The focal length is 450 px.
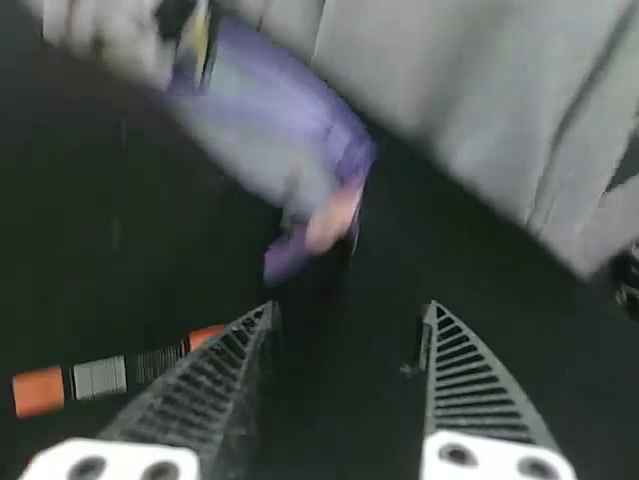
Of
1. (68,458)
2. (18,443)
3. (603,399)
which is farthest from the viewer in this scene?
(603,399)

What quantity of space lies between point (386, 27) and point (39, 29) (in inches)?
13.19

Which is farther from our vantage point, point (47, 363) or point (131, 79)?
point (131, 79)

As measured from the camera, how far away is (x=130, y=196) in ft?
1.163

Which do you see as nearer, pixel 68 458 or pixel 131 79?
pixel 68 458

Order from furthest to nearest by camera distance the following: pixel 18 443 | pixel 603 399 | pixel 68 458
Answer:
1. pixel 603 399
2. pixel 18 443
3. pixel 68 458

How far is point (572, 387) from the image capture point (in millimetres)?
352

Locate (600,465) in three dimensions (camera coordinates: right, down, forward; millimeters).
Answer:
(206, 167, 324)

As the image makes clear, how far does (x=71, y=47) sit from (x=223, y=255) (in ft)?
0.851

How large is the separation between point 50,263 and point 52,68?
200mm

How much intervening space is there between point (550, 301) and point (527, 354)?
2.35 inches

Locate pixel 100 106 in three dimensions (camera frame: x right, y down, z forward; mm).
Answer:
(-186, -109, 396)

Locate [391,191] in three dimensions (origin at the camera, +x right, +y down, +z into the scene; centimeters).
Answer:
(7.2, -3.7, 41.8)

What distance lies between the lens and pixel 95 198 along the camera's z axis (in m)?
0.347

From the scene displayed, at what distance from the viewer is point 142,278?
0.322 meters

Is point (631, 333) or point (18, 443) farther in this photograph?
point (631, 333)

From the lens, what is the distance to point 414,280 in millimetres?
371

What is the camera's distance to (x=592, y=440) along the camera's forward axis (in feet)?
1.091

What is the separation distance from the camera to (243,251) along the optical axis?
1.149 feet

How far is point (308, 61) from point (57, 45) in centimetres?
24.7

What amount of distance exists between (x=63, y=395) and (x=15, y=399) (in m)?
0.026

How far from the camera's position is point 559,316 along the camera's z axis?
15.12 inches

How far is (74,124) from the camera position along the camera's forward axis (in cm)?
38.1
